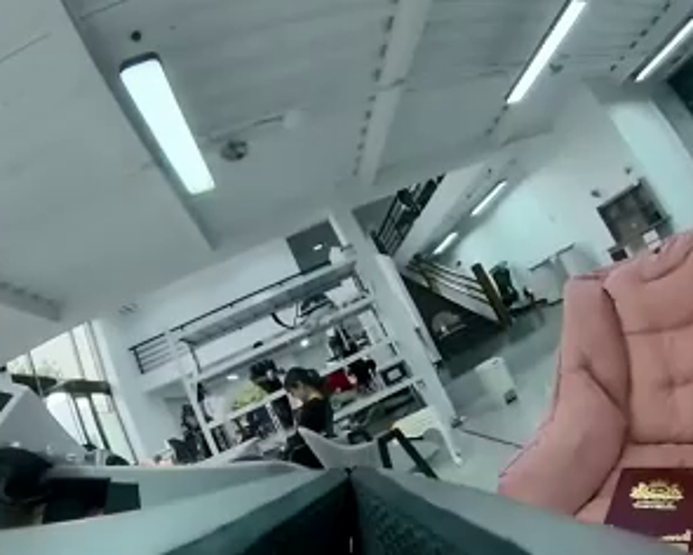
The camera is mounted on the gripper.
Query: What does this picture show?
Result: A tilted view of a bright, white-walled indoor space with a pink padded seat holding a maroon booklet, a dark-haired person near shelves, and a staircase in the background.
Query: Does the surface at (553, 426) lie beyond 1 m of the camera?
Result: No
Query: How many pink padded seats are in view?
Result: Just one
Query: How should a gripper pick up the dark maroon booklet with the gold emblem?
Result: Gently, by its edges, keeping it closed
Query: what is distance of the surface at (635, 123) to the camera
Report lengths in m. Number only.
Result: 3.76
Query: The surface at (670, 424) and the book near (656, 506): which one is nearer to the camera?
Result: book near (656, 506)
